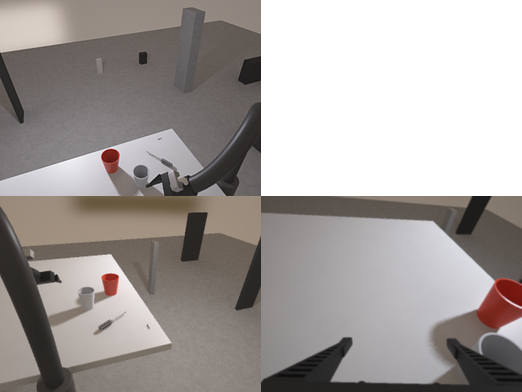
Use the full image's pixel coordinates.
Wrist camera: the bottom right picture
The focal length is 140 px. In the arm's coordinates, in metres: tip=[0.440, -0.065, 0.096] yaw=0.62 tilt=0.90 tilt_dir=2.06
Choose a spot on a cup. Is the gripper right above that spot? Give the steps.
Cup: pixel (502, 355)
Going straight down, the gripper lands at: (386, 374)
Gap right in the image ≈ 0.166 m
Gap up in the image ≈ 0.022 m
Image right, in the arm's axes = (cos(yaw), sin(yaw)) = (cos(0.62), sin(0.62)) = (0.814, 0.581)
Image up, in the arm's axes = (-sin(yaw), cos(yaw)) = (-0.581, 0.814)
Move = gap right * image right + gap up * image up = 0.166 * (0.814, 0.581) + 0.022 * (-0.581, 0.814) = (0.122, 0.114) m
Goal = tip + move = (0.440, -0.065) + (0.122, 0.114) = (0.562, 0.049) m
Distance to move = sqrt(0.122^2 + 0.114^2) = 0.167 m
Lined up (within 0.02 m)? 0.167 >= 0.02, so no
